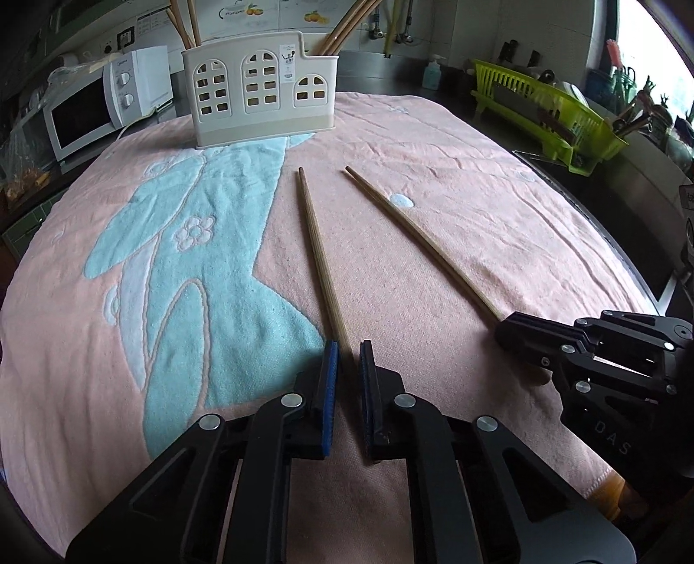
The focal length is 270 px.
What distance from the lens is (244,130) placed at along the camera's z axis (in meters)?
0.286

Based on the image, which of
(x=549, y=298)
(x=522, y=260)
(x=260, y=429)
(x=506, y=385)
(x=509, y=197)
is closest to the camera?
(x=260, y=429)

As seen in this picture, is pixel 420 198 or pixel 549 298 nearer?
pixel 549 298

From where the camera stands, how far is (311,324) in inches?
5.57

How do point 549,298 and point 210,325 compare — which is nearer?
point 210,325

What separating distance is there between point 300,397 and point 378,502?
2.48 inches

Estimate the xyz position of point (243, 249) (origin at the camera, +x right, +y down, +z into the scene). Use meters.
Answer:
(-0.072, -0.021, 0.173)

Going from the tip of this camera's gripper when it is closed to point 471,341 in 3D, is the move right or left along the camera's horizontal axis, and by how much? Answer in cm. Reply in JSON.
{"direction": "right", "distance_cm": 7.0}

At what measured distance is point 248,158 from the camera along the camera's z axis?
260 mm

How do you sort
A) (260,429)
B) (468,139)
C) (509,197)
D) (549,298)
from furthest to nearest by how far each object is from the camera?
(468,139), (509,197), (549,298), (260,429)

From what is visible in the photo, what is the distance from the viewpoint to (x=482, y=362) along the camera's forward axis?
0.427 feet

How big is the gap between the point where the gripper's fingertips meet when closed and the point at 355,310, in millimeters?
26

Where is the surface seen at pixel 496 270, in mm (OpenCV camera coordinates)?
(106, -7, 173)

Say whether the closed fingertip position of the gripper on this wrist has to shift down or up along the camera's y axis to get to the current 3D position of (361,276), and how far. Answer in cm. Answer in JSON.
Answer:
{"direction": "up", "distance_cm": 3.7}

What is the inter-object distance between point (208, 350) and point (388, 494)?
0.113 m

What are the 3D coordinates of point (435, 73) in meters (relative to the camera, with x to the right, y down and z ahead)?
(0.339, -0.821, 0.786)

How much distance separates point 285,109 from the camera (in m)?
0.281

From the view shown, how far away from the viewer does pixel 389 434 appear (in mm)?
70

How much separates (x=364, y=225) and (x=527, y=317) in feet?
0.421

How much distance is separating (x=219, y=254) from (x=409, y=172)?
0.646 ft

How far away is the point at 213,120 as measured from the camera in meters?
0.263

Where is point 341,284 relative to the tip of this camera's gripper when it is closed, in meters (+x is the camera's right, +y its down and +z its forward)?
(-0.005, -0.032, 0.028)

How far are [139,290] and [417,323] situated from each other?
18.5cm

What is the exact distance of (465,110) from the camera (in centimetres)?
62.4

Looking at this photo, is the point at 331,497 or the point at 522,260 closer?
the point at 331,497

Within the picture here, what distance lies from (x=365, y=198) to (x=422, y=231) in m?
0.058

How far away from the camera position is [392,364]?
12.9 centimetres
